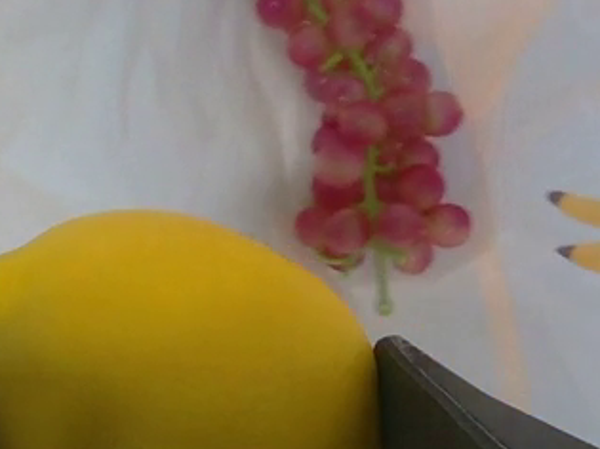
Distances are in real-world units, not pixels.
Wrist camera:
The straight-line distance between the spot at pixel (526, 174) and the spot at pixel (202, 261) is 26 centimetres.
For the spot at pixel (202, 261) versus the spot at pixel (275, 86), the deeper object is the spot at pixel (275, 86).
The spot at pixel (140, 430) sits 11 centimetres from the camera.
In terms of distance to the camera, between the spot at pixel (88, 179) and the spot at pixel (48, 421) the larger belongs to the spot at pixel (88, 179).
